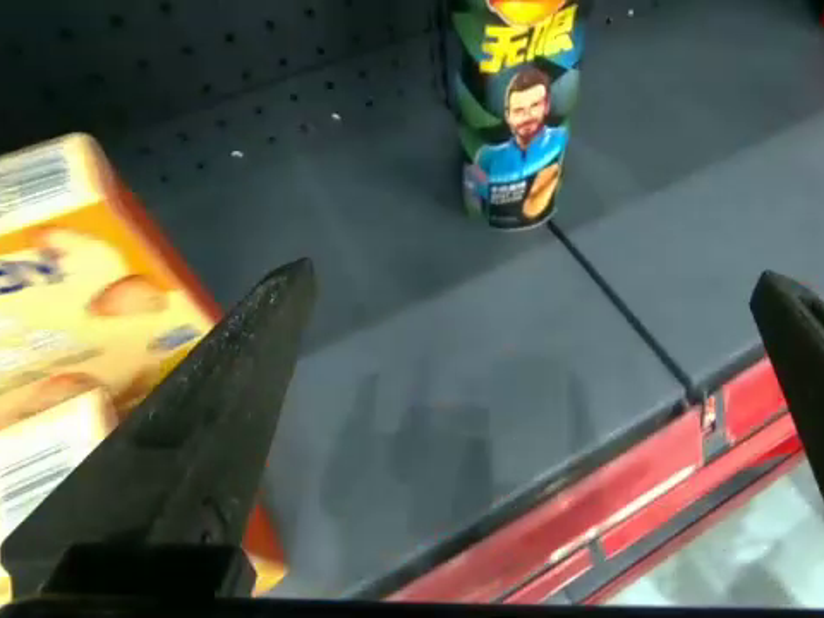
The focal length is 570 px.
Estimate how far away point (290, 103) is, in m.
0.378
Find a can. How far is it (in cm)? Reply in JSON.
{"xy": [517, 48], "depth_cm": 25.7}
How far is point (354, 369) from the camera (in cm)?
31.5
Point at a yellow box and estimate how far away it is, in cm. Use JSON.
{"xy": [79, 309], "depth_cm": 21.1}
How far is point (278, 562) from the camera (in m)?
0.247
